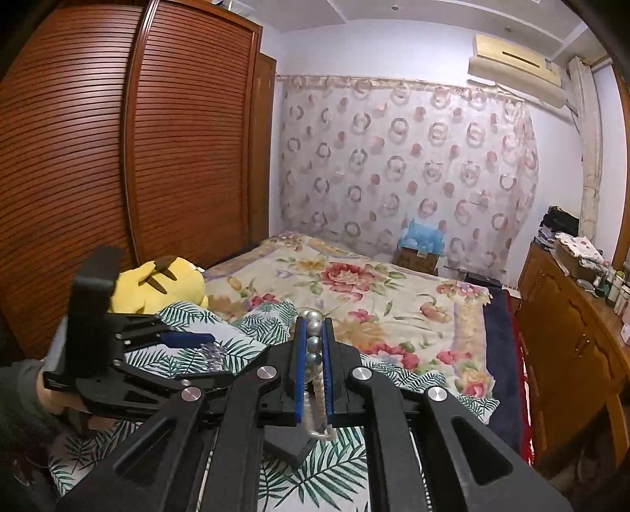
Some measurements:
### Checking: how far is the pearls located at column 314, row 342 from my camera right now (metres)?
Its depth is about 0.11 m.

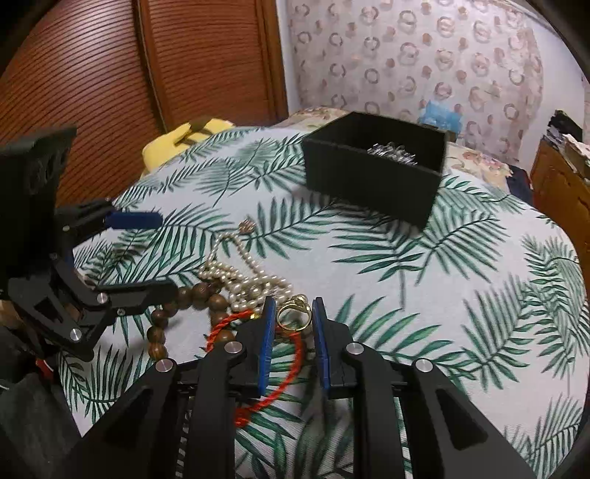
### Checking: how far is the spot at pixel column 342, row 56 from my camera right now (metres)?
Its depth is about 1.45 m.

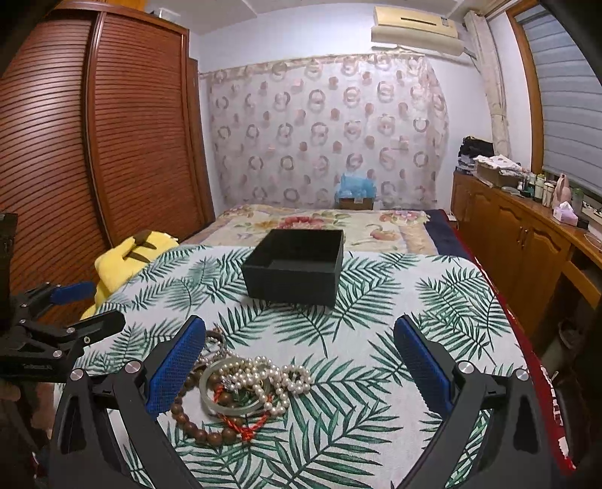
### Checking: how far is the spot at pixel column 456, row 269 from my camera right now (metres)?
Its depth is about 0.34 m.

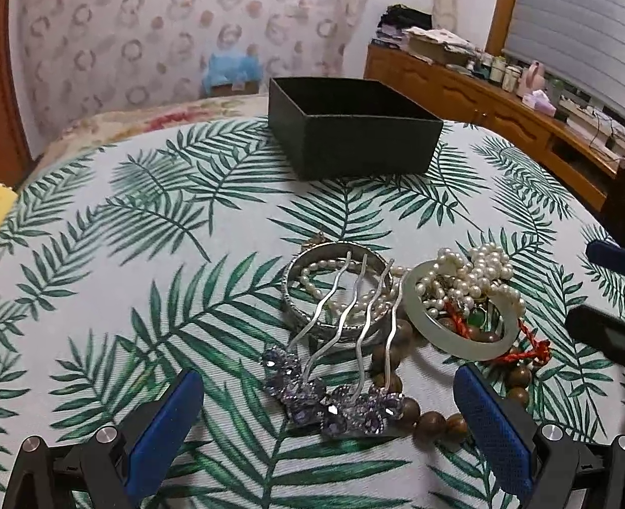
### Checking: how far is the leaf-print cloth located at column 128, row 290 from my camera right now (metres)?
Its depth is about 0.16 m.

